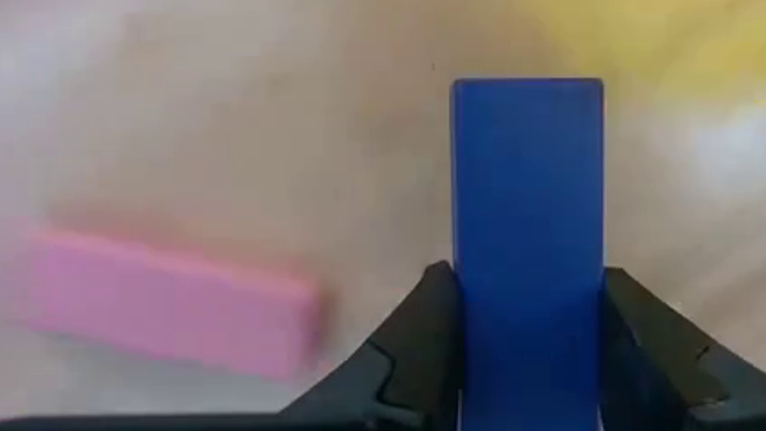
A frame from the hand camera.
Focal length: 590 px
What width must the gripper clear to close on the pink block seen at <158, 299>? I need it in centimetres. About 3.1 cm.
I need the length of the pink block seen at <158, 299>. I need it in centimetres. About 8.8 cm.
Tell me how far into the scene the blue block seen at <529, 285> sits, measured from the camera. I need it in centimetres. About 9.4 cm.
